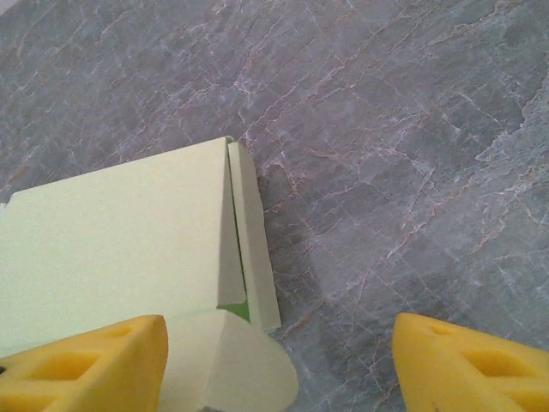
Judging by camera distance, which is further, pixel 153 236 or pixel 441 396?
pixel 153 236

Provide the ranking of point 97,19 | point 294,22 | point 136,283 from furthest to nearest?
point 97,19, point 294,22, point 136,283

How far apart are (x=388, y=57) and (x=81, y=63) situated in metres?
0.29

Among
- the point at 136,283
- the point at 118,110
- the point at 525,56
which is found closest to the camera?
the point at 136,283

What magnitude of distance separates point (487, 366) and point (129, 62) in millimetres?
333

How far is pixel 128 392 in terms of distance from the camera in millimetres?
72

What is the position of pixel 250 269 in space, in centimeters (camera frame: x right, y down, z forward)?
(-1.4, 3.3, 16.5)

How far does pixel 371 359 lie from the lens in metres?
0.17

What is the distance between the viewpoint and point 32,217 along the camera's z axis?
0.20 meters

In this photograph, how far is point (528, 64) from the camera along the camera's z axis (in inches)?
6.84

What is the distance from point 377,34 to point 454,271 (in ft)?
0.49

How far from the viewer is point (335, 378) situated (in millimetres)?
172

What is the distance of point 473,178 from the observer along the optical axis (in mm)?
171

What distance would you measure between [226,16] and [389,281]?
0.23 metres

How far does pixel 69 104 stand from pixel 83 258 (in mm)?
218

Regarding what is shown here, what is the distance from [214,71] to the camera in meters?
0.26

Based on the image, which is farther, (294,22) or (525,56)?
(294,22)

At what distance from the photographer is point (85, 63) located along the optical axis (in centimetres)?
32.7

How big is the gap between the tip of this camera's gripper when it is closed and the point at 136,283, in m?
0.09

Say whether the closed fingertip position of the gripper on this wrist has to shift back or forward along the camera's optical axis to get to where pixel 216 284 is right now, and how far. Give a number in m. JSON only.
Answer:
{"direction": "forward", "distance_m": 0.048}

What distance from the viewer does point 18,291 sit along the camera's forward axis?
175mm

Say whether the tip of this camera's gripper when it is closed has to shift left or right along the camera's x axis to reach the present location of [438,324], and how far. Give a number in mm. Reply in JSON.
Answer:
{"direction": "right", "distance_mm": 39}

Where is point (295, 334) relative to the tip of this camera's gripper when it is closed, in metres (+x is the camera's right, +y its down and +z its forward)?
(0.009, 0.037, 0.092)

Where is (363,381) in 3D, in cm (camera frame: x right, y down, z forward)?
(4.3, 8.9, 16.7)

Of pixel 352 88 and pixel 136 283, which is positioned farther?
pixel 352 88

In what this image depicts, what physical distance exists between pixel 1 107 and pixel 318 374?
1.398ft

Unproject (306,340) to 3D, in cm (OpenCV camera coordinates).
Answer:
(1.6, 7.5, 18.2)
